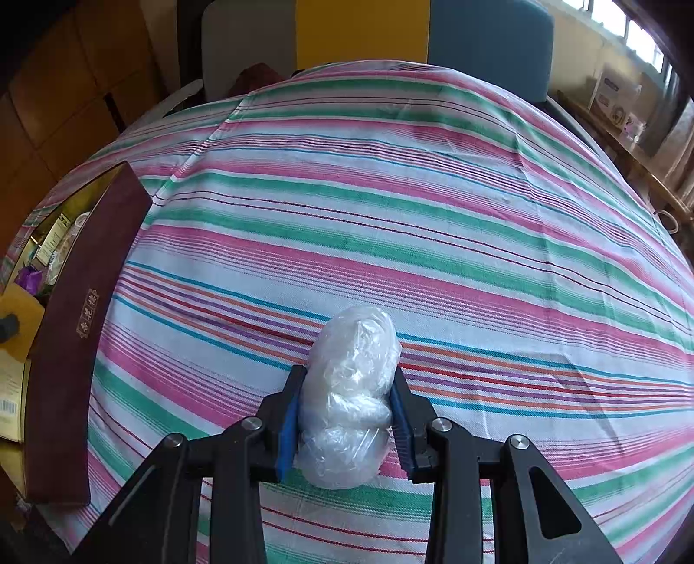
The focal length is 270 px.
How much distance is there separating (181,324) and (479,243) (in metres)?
0.201

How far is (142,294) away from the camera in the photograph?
14.8 centimetres

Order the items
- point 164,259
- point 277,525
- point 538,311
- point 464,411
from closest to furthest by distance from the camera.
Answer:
1. point 277,525
2. point 464,411
3. point 538,311
4. point 164,259

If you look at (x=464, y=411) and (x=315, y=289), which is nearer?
(x=464, y=411)

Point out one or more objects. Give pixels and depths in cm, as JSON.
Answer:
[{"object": "striped tablecloth", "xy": [434, 217], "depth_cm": 17.5}]

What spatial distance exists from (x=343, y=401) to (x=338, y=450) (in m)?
0.019

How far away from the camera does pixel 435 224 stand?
172 millimetres

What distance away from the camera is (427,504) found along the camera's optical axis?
95 mm

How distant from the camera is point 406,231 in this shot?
169 mm

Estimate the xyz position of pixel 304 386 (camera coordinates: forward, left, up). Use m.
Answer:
(0.101, 0.016, -0.033)

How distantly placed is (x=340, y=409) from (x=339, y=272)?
8.7 cm

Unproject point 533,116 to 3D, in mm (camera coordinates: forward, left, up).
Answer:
(210, -240, 238)

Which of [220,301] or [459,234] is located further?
[459,234]

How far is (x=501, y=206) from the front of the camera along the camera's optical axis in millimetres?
182

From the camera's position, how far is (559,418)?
0.353 feet

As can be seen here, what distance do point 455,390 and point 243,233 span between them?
0.164 meters

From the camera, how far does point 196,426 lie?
0.112 meters

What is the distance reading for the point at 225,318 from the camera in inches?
5.57
